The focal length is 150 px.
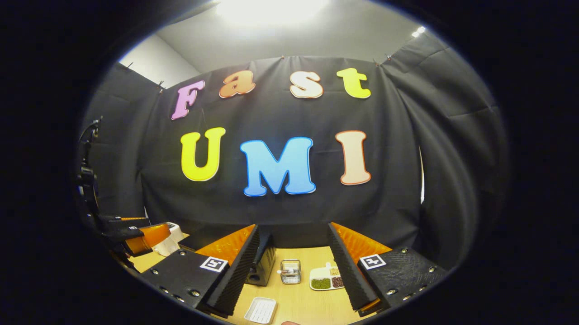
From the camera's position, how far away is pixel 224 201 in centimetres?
67.5

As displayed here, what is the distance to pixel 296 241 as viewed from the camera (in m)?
0.646

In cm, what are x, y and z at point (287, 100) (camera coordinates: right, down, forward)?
(-1.3, -39.4, 69.6)

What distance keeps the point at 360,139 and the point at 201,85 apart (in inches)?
42.72

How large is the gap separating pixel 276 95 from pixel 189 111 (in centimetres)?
57.5

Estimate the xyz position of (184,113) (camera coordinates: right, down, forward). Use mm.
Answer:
(-687, -389, 689)

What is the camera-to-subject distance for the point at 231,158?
68.4 centimetres

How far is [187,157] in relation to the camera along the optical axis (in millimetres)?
680

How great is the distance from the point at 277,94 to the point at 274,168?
459 mm

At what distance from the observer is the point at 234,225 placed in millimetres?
662

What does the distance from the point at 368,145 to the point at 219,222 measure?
3.016 ft

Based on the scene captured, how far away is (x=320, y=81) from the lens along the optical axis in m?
0.705

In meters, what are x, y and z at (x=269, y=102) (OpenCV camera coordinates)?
(-0.109, -0.381, 0.697)

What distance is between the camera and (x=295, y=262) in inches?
18.52

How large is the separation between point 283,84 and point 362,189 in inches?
30.54

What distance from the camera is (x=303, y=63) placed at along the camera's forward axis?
725 mm

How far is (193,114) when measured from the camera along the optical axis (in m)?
0.708

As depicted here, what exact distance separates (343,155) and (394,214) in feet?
1.598
